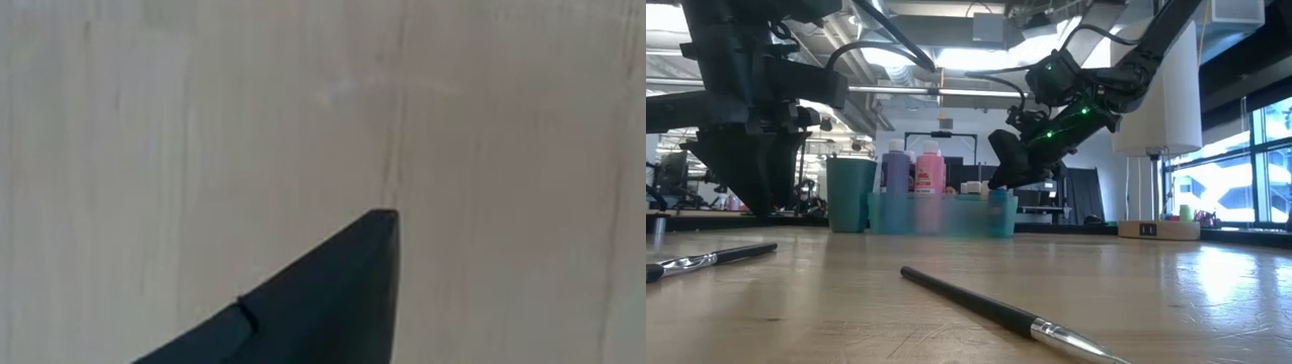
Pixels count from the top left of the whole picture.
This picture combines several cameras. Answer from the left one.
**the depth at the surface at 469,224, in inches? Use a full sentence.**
The estimated depth of the surface at 469,224 from the camera is 5.8 in.

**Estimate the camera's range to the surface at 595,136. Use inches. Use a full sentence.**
The z-distance from the camera to the surface at 595,136 is 5.2 in.

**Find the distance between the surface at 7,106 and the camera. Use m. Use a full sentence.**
In camera coordinates, the surface at 7,106 has a depth of 0.191 m.

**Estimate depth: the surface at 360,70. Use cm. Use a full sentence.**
The depth of the surface at 360,70 is 15.0 cm.

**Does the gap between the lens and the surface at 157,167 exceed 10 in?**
No.

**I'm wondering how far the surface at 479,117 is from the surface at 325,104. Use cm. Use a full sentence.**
Between the surface at 325,104 and the surface at 479,117, the distance is 3.2 cm.

